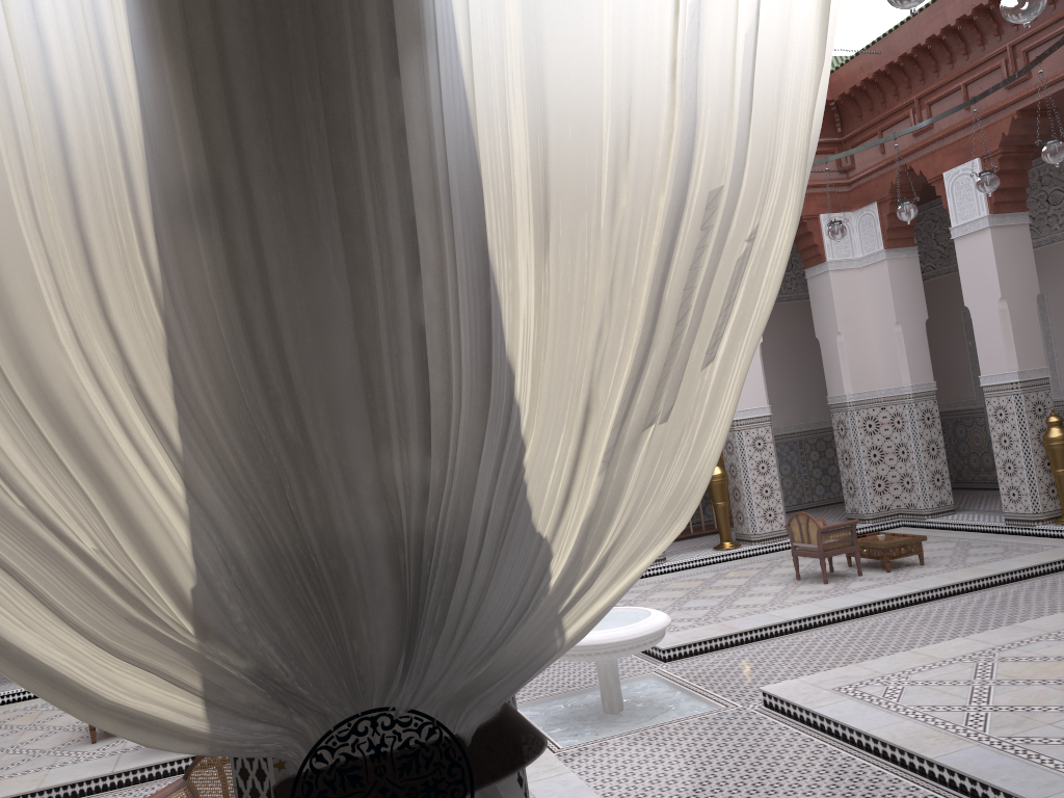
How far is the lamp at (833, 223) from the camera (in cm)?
391.4
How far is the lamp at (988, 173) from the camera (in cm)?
334.5
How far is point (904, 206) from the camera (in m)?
3.64
